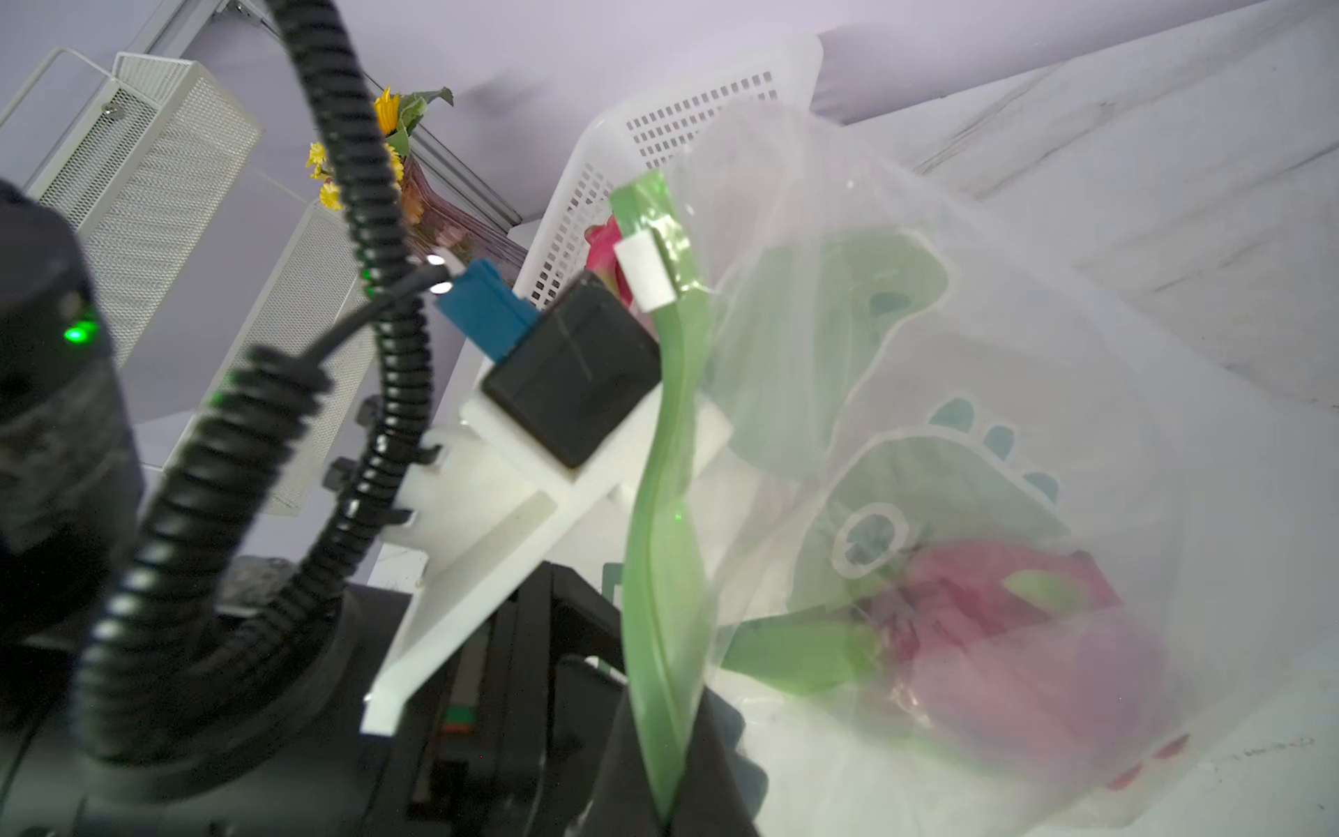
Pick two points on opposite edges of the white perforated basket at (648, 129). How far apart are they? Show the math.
True span ≈ 28.0 cm
Opposite edges: (534, 240), (800, 37)
Apparent span = √((800 - 534)² + (240 - 37)²) = 335 px
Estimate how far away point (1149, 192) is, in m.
0.282
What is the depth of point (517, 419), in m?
0.088
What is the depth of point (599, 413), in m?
0.089
